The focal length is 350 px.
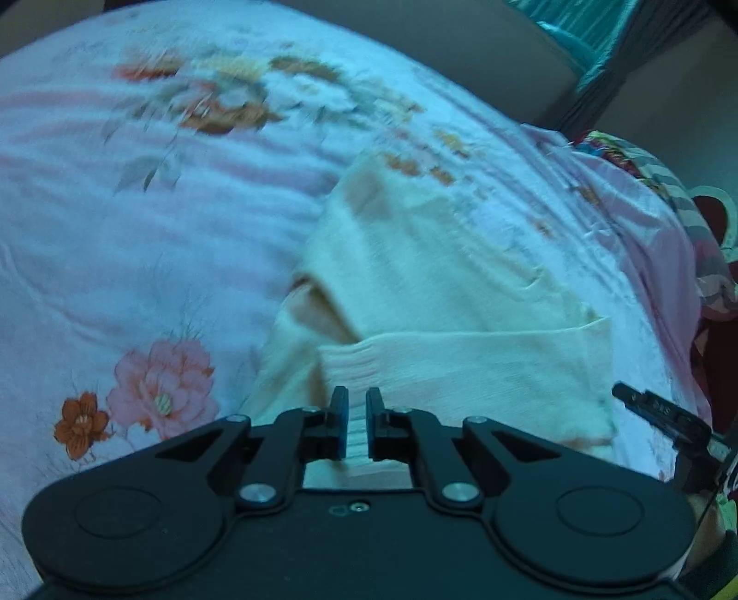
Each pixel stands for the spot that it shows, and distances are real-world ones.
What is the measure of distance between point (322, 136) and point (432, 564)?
1.246 ft

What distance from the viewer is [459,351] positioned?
0.788 feet

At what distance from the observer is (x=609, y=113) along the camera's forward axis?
50.28 inches

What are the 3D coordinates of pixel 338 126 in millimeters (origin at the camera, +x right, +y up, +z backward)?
(-26, 221, -366)

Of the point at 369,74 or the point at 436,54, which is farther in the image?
the point at 436,54

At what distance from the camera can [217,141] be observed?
0.889ft

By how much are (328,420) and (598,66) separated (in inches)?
82.22

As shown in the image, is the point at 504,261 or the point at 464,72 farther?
the point at 464,72

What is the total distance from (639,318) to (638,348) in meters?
0.12

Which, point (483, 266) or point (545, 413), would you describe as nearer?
point (545, 413)

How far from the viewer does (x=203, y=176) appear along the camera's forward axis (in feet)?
0.80

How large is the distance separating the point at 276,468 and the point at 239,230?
0.650ft

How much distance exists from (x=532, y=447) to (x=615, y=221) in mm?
889

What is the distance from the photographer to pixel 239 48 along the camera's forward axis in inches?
16.47

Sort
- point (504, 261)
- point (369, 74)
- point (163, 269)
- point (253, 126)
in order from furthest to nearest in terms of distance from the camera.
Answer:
1. point (369, 74)
2. point (504, 261)
3. point (253, 126)
4. point (163, 269)

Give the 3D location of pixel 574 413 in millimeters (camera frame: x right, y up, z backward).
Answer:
(210, -99, -280)

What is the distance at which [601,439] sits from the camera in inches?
11.03

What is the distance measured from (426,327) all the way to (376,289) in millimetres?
46

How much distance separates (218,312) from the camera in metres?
0.19

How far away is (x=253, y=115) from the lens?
31.4 centimetres

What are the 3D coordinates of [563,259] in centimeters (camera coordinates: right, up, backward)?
(31.4, 8.2, -46.0)

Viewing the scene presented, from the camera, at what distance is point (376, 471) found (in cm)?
16.3

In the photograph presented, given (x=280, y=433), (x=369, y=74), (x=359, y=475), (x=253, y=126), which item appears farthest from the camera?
(x=369, y=74)
